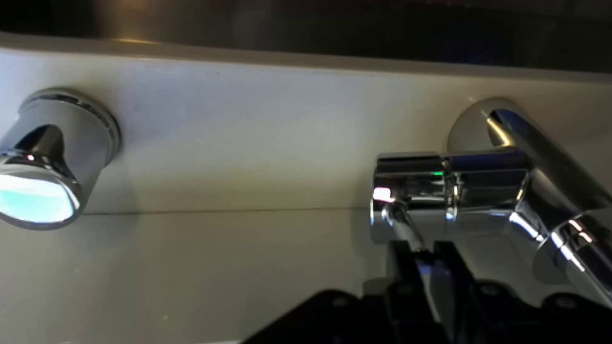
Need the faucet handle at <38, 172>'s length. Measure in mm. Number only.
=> 69
